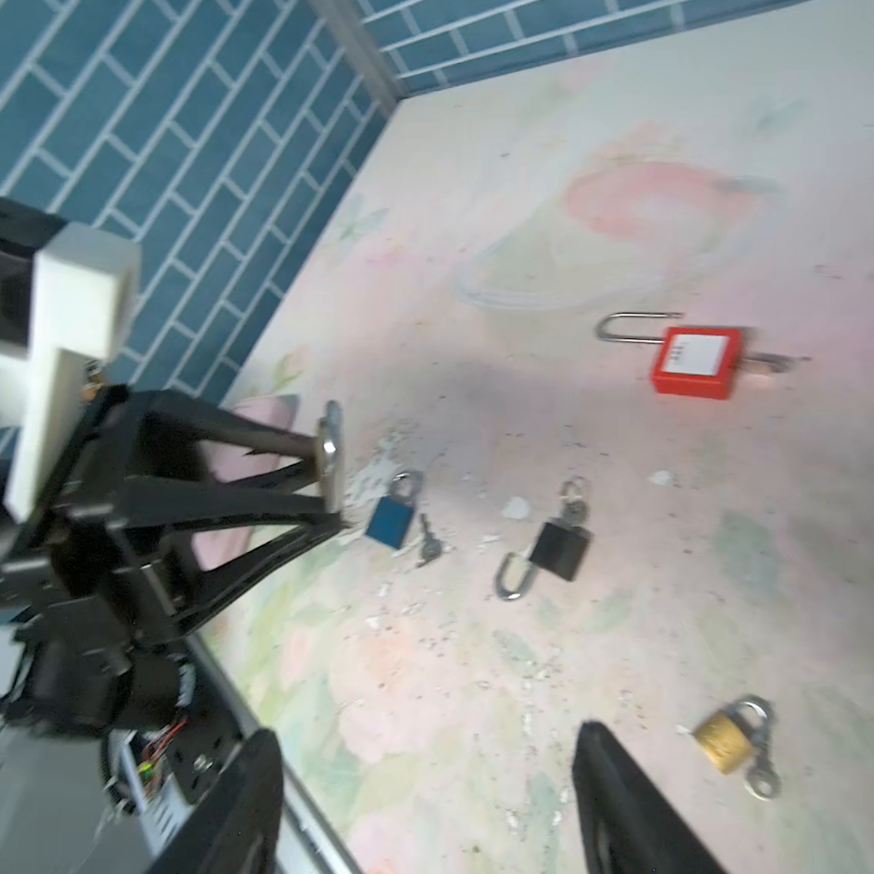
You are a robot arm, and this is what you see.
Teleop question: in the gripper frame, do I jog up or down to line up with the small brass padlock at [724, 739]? Move down.
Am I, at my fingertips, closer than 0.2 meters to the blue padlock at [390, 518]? no
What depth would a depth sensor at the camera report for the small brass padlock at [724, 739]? I'd say 0.257 meters.
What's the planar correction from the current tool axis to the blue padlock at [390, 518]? Aligning the claw with the blue padlock at [390, 518] in gripper coordinates takes 0.020 meters left and 0.153 meters down.
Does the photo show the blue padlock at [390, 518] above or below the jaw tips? In the photo, the blue padlock at [390, 518] is above the jaw tips.
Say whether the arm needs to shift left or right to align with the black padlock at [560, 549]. Should be right.
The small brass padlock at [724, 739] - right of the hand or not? yes
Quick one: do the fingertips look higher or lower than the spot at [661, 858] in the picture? In the picture, the fingertips appear higher than the spot at [661, 858].
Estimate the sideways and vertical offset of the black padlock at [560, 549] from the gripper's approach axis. It's 0.095 meters right and 0.118 meters down in the gripper's frame.
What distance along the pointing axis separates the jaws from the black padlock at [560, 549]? Around 0.216 meters forward.
